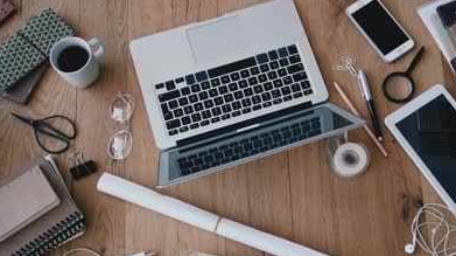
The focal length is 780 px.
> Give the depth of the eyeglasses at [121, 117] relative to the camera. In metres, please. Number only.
1.44
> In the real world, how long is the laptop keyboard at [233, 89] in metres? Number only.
0.27
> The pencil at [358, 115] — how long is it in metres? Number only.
0.16
